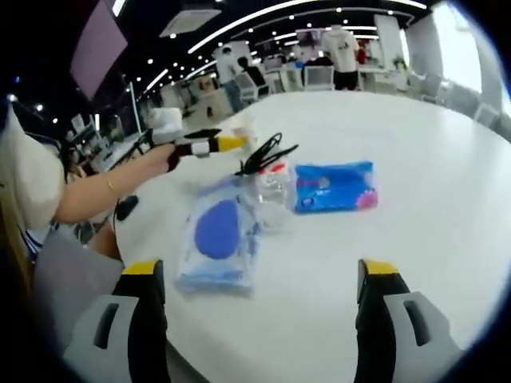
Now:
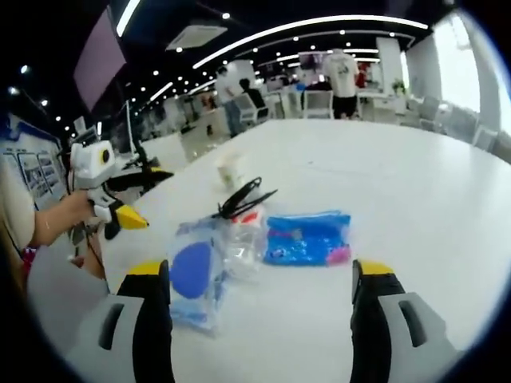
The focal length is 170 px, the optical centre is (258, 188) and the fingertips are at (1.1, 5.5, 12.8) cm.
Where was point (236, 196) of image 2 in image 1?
[259, 151]
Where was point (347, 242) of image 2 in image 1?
[372, 186]
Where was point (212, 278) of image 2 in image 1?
[243, 233]
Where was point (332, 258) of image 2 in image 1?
[361, 202]
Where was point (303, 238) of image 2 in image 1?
[330, 186]
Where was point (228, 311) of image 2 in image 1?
[263, 265]
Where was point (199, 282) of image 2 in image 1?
[228, 240]
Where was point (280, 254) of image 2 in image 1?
[310, 202]
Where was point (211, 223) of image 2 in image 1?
[234, 181]
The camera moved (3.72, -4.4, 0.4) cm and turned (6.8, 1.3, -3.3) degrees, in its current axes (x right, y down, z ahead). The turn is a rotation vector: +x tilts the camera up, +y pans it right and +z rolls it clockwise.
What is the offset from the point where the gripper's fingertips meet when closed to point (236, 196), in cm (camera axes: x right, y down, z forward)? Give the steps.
Match in image 1: (259, 151)
Lens distortion: small
With the camera's turn undone = (259, 151) rotated by (-6.8, -1.3, 3.3) degrees = (257, 172)
Shift in y = 172 - 196 = -24 px
Pixels from centre = 172 - 188 = -16 px
Depth = (focal length × move down - pixels from centre × move ahead) / shift = (170 × (-4.4) - (-16) × 0.4) / (-24) = (-748 - (-6.4)) / (-24) = -741.6 / (-24) = 30.9 cm
Right of the camera = (x - centre x) × depth / focal length = (236 - 258) × 30.9 / 170 = -4.0 cm
Down from the camera = (y - centre y) × depth / focal length = (196 - 188) × 30.9 / 170 = 1.5 cm
Offset = (right, down, depth) - fingertips = (-4.0, 1.5, 30.9) - (1.1, 5.5, 12.8) = (-5.1, -4.0, 18.1) cm
Between the fingers? no
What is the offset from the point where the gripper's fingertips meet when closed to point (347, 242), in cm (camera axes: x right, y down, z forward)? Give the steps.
Match in image 1: (372, 186)
Lens distortion: too large to triangulate
Depth by eye ≈ 21.1 cm
Right of the camera ≈ 12.6 cm
Down from the camera ≈ 7.7 cm
Offset = (right, down, depth) - fingertips = (12.6, 7.7, 21.1) - (1.1, 5.5, 12.8) = (11.5, 2.2, 8.3) cm
Between the fingers? no
